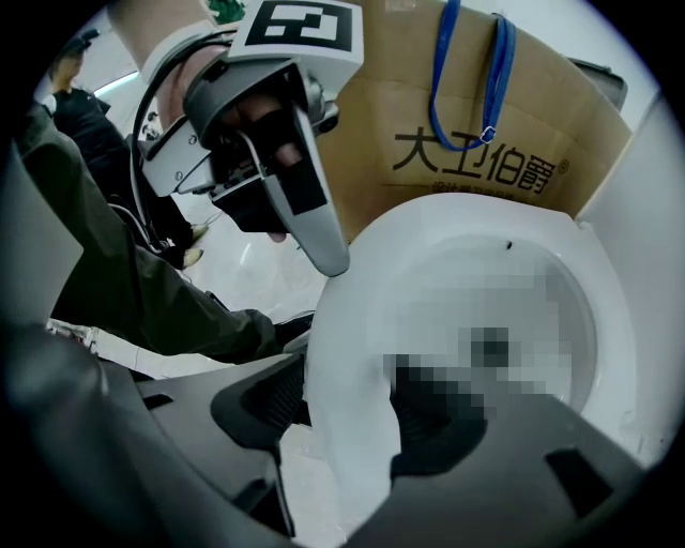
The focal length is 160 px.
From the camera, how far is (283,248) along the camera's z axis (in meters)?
0.757

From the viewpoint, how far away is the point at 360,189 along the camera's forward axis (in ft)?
1.026

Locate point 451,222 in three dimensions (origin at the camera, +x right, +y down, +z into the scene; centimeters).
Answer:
(10.7, -5.4, 14.3)

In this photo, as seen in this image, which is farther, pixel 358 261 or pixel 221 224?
pixel 221 224

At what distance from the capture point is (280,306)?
0.646 meters

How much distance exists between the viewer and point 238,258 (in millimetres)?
773

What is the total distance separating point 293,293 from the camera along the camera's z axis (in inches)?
26.13

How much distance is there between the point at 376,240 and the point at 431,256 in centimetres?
5.8

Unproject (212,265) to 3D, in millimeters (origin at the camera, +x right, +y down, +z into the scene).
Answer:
(-764, -52, 780)

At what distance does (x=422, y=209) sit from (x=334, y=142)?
207 millimetres

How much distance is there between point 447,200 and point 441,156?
0.160 metres

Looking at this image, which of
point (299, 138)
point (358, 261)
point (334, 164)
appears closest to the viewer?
point (299, 138)

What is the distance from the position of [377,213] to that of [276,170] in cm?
32.2

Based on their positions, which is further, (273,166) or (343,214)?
(343,214)

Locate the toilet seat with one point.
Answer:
(343, 365)

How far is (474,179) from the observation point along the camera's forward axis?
236mm

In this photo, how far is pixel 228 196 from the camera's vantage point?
0.089 m

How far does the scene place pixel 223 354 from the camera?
258mm
